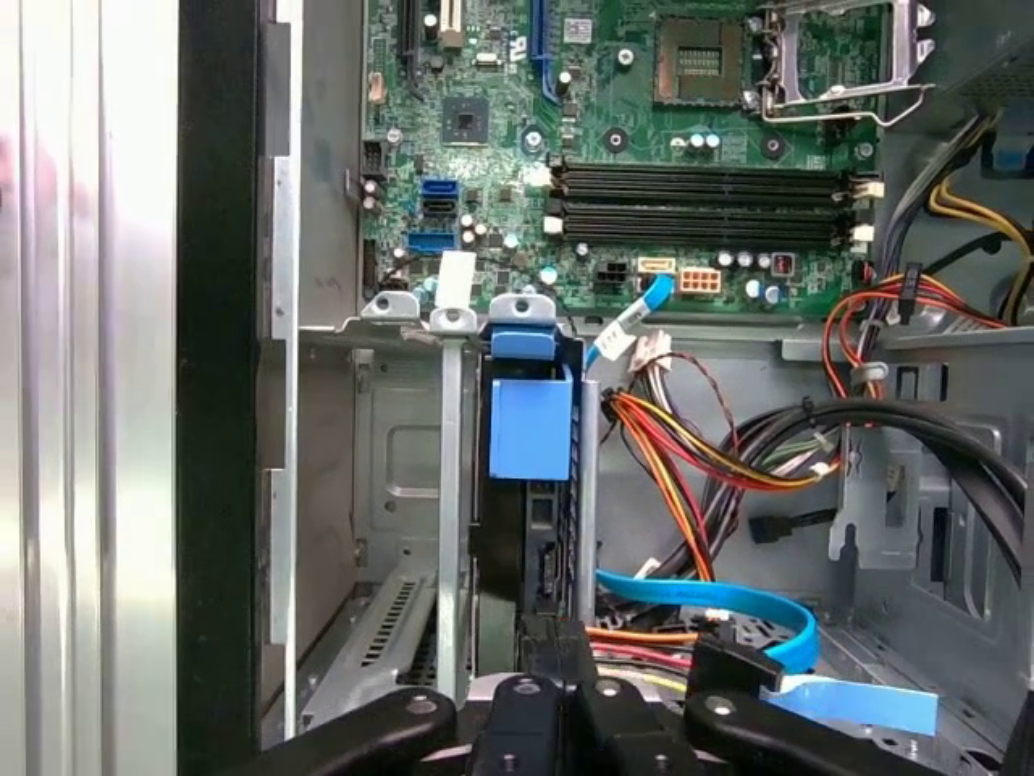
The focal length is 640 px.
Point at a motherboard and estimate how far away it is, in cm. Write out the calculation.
Pixel: (584, 144)
Edges: (362, 152), (878, 159)
Size in pixels = √((878 − 362)² + (159 − 152)²) = 516 px
Actual size ≈ 24.8 cm
Depth = focal length × actual size / size in pixels = 640 × 24.8 / 516 = 30.8 cm
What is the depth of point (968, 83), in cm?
26.2
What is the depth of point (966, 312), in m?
0.266
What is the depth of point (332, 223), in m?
0.271
